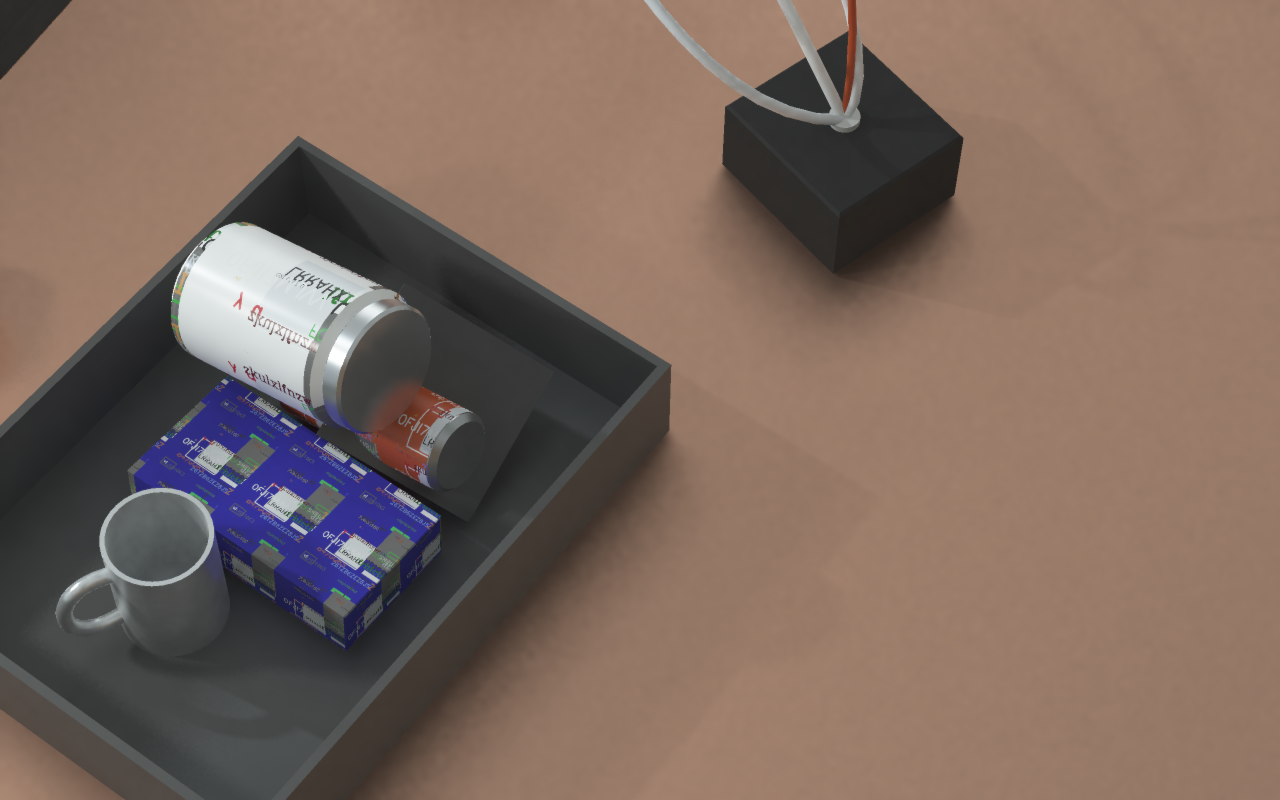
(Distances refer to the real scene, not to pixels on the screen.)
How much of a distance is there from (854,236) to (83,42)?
22.10 inches

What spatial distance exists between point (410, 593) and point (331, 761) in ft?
0.52

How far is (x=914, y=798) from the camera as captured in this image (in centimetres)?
171.2

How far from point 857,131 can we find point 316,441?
0.41m

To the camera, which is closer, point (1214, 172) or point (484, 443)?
point (484, 443)

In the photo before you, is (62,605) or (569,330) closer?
(62,605)

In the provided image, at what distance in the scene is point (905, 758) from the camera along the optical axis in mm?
1726

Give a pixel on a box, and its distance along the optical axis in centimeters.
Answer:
(294, 511), 176.4 centimeters

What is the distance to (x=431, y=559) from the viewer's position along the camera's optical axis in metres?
1.79

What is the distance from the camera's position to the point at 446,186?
1958 mm

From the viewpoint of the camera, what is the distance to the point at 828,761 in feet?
5.66

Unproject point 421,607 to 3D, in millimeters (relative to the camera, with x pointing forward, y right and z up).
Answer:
(1776, -134, -127)

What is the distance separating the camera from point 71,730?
167.3 cm

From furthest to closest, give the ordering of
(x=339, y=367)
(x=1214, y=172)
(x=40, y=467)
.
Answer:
(x=1214, y=172) → (x=40, y=467) → (x=339, y=367)

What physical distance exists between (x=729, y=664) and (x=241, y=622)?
0.30m

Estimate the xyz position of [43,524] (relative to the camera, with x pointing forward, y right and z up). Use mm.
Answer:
(1807, -371, -77)

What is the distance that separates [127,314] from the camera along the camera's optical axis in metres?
1.81

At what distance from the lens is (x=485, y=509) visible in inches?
71.47

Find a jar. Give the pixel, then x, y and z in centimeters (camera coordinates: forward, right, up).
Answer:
(300,328), at (171.1, -20.0, 4.2)
